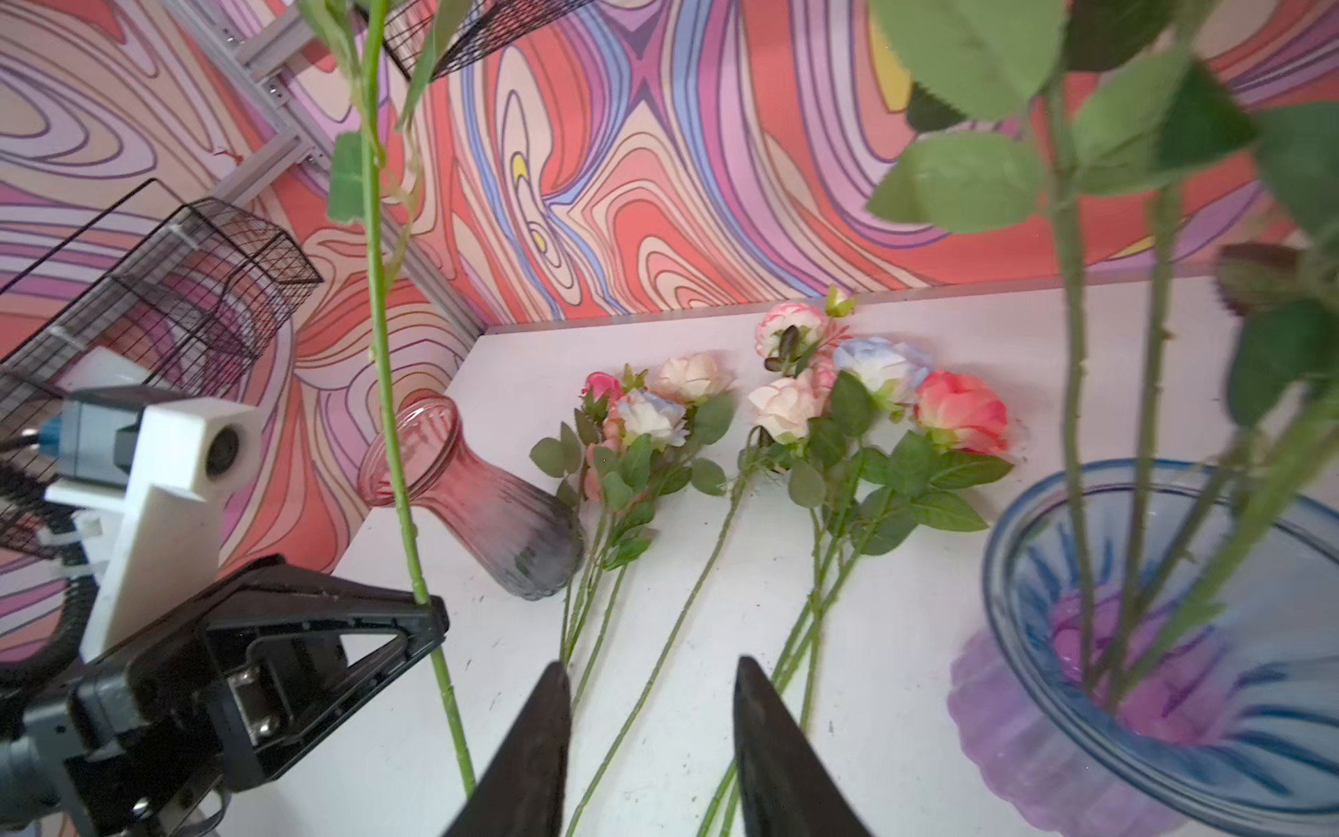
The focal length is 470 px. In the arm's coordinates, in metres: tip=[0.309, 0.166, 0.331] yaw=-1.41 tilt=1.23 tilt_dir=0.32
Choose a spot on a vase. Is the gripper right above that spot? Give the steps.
Vase: at (1127, 782)
Where the gripper would land: (832, 808)
Gap right in the image ~ 0.102 m
Gap up in the image ~ -0.010 m, after correcting for the viewing angle (in raw pixels, the point is above the landing spot)
Image right, in the arm's axes = (cos(yaw), sin(yaw)) = (cos(-1.41), sin(-1.41)) = (0.160, -0.987)
Image up, in the arm's axes = (-sin(yaw), cos(yaw)) = (0.987, 0.160)
Move = gap right * image right + gap up * image up = 0.102 * (0.160, -0.987) + (-0.010) * (0.987, 0.160) = (0.006, -0.102) m
Goal = tip + move = (0.309, 0.166) + (0.006, -0.102) = (0.315, 0.064) m
Length of the move = sqrt(0.006**2 + (-0.102)**2) = 0.102 m
Lined up (within 0.02 m)? 0.102 >= 0.02, so no
